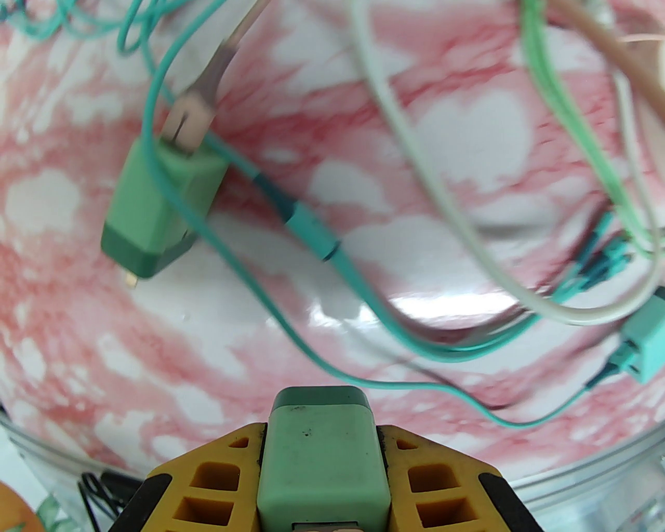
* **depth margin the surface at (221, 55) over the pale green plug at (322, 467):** 3.2 cm
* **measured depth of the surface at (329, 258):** 13.4 cm
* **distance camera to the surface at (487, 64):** 11.2 cm
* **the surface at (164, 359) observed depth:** 17.0 cm
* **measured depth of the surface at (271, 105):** 12.7 cm
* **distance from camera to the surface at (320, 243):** 13.0 cm
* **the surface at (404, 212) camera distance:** 13.6 cm
